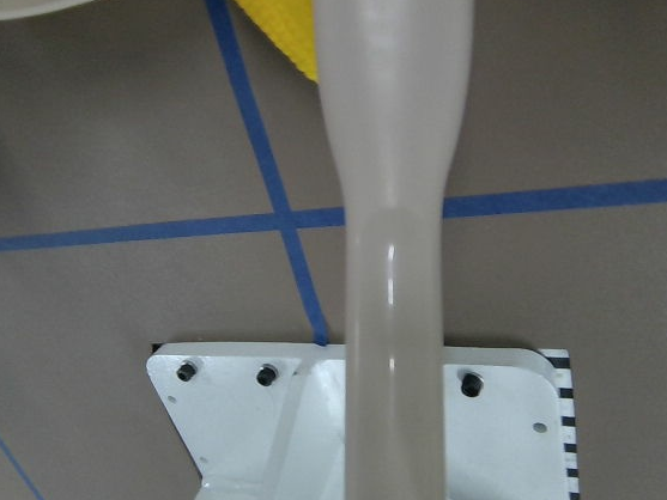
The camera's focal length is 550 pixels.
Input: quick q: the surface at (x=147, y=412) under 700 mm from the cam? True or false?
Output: True.
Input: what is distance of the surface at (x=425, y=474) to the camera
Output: Close to 130 mm.
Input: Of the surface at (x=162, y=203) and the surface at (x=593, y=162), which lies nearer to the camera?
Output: The surface at (x=593, y=162) is closest.
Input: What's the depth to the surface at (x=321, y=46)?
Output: 153 mm from the camera.
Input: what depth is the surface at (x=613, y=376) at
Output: 261 mm or so.
